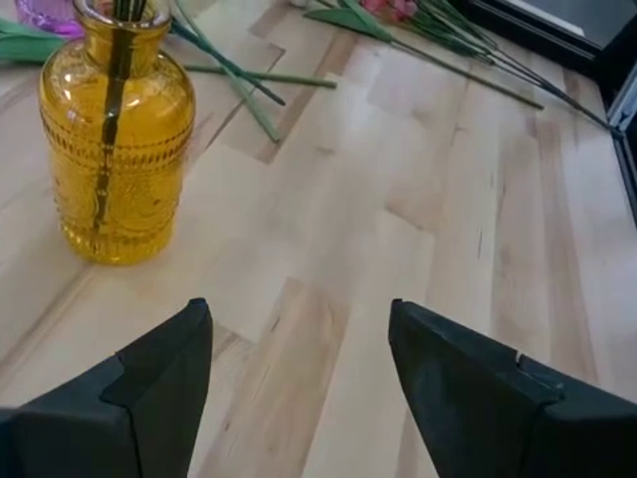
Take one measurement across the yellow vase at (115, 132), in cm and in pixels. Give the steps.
Real size ~ 6.0 cm
Endpoints: (45, 132), (191, 132)
Apparent size = 191 - 45 = 146 px
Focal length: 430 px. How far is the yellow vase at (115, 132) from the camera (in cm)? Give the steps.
Distance from the camera = focal length * real size / apparent size = 430 * 6.0 / 146 = 17.7 cm
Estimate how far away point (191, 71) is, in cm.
34.9
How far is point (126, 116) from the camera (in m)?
0.170
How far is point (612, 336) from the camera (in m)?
0.301
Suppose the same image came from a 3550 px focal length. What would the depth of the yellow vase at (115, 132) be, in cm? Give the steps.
Distance from the camera = focal length * real size / apparent size = 3550 * 6.0 / 146 = 145.9 cm
